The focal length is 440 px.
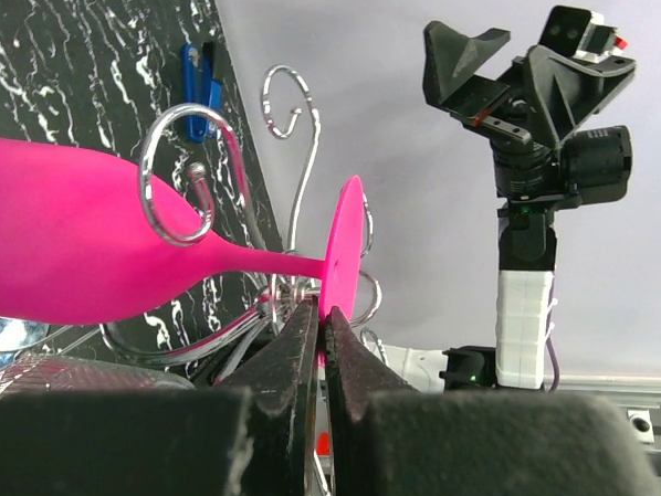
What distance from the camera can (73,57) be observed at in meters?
0.48

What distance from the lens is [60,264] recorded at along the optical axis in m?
0.16

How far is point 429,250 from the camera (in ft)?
2.81

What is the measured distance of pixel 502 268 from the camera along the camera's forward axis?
0.49 metres

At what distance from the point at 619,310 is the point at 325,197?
0.58 meters

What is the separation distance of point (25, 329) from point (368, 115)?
0.62 metres

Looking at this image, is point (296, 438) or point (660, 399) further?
point (660, 399)

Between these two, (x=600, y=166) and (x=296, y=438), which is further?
(x=600, y=166)

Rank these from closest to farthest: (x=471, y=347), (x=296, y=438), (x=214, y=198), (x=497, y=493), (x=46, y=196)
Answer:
(x=497, y=493)
(x=296, y=438)
(x=46, y=196)
(x=471, y=347)
(x=214, y=198)

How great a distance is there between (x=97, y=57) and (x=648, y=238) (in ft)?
2.80

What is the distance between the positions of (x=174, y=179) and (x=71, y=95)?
0.564 feet

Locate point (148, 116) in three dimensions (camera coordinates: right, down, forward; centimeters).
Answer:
(-24.6, -17.8, 58.1)

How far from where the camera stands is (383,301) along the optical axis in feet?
3.08

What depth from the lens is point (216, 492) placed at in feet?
0.10

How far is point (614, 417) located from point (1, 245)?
0.17m

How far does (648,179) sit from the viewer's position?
2.211 feet

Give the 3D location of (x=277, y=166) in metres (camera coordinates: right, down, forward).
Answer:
(-0.106, -0.165, 0.874)

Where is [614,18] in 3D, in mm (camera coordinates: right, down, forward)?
(402, -325, 610)

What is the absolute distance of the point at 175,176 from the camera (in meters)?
0.62

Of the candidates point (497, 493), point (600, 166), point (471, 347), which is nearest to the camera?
point (497, 493)

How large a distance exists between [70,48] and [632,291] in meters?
0.92

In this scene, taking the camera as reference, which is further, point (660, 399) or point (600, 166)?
point (660, 399)

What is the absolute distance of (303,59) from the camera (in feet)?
2.60
